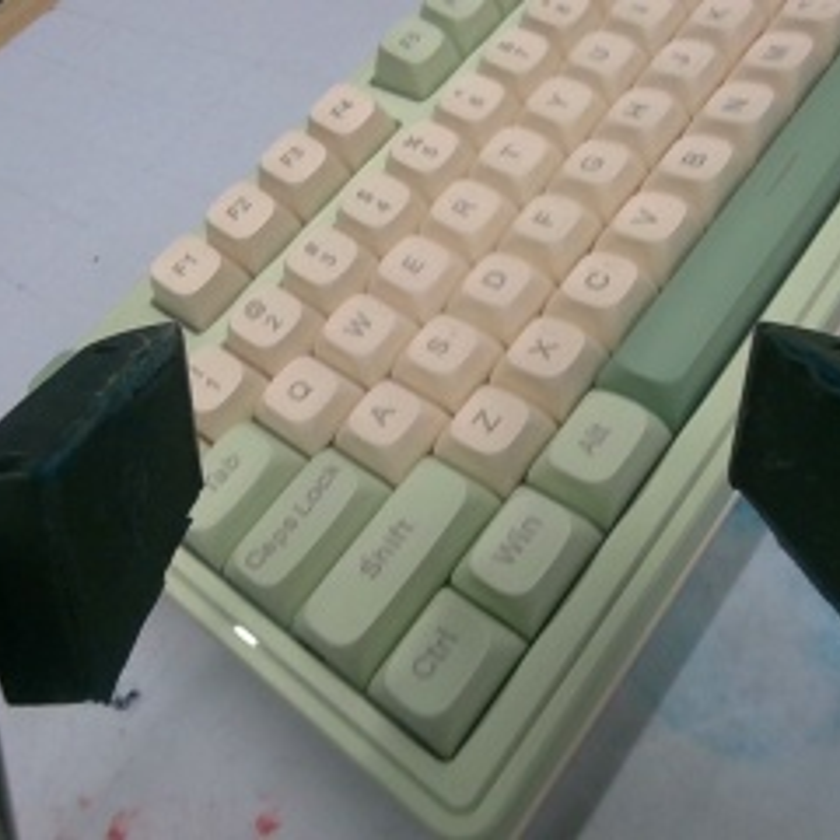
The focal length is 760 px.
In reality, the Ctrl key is 1.7 centimeters wide.
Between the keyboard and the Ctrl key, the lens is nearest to the Ctrl key.
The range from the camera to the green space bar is 14.1 centimeters.
